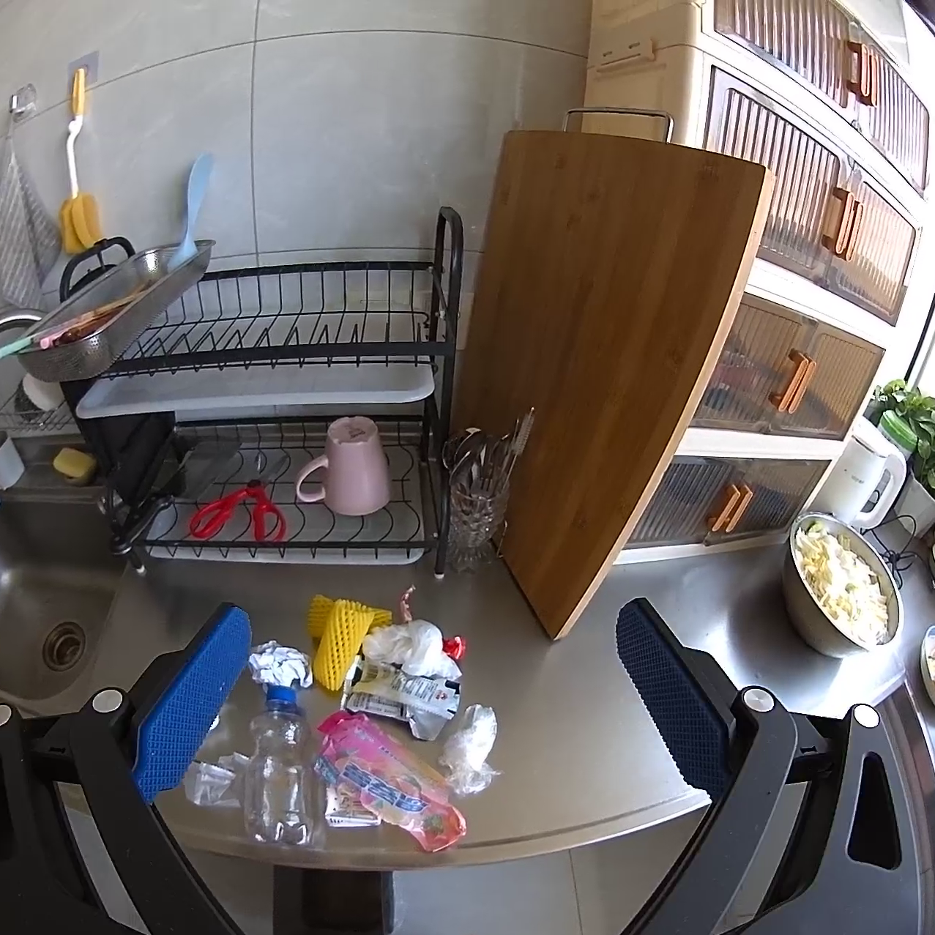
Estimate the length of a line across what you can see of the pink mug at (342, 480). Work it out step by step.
Actual size ≈ 12.0 cm
Opposite edges: (342, 417), (342, 515)
Size in the image = 515 - 417 = 98 px
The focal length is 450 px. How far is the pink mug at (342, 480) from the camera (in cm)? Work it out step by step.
Distance from the camera = focal length * actual size / size in the image = 450 * 12.0 / 98 = 55.1 cm
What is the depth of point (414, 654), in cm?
41.6
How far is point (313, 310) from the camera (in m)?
0.569
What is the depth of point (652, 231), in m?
0.274
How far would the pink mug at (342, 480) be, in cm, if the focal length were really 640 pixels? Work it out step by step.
Distance from the camera = focal length * actual size / size in the image = 640 * 12.0 / 98 = 78.4 cm
